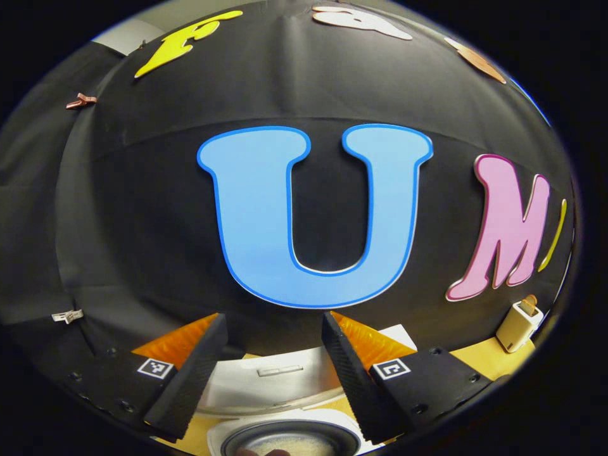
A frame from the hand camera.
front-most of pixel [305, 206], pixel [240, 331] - Pixel [305, 206]
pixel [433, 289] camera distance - 11.2 inches
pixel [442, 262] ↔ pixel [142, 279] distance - 23.4 inches
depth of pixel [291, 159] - 9.9 inches
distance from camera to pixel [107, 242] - 12.3 inches
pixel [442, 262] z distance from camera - 10.6 inches
